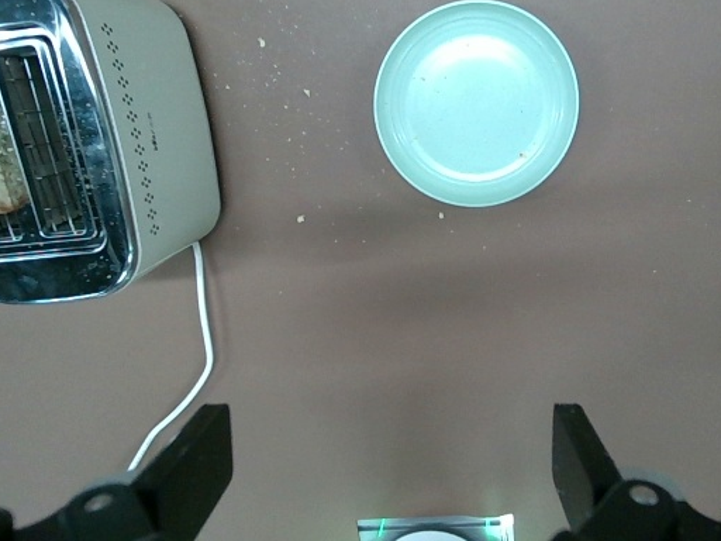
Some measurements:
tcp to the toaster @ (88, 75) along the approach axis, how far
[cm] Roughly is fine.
23 cm

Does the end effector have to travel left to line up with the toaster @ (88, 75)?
Yes

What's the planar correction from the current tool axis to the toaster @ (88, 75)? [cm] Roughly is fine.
Left: 23 cm, up: 14 cm

